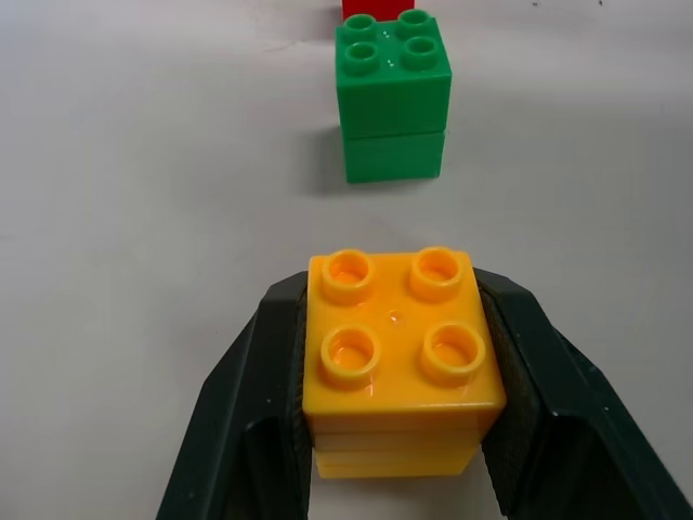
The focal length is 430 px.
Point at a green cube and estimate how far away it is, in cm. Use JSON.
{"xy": [392, 91], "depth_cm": 11.1}
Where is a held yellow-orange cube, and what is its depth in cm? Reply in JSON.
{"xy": [395, 359], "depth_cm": 7.1}
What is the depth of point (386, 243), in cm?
12.0
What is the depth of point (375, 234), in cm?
12.2
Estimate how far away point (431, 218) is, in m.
0.124
